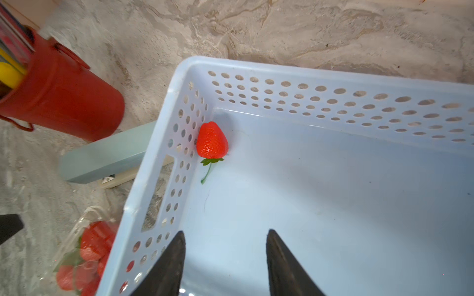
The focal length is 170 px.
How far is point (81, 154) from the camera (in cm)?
19.0
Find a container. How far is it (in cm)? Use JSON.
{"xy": [61, 99], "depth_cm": 19.0}
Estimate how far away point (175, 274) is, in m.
0.080
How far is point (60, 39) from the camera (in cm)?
36.5
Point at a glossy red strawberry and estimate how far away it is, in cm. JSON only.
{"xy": [211, 145], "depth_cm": 18.7}
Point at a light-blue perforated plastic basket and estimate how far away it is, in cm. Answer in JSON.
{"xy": [346, 169], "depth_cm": 18.6}
